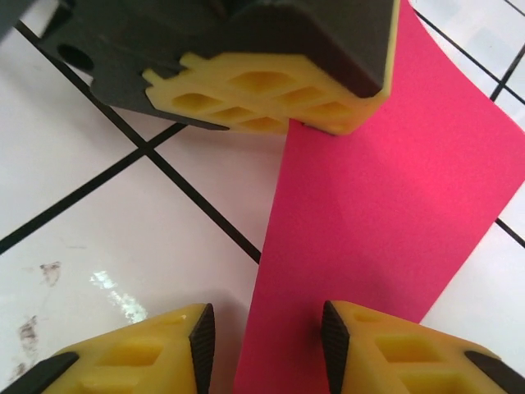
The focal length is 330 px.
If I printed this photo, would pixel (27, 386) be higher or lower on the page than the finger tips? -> Lower
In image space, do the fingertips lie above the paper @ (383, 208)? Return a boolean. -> False
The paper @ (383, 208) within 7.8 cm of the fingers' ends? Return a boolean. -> True
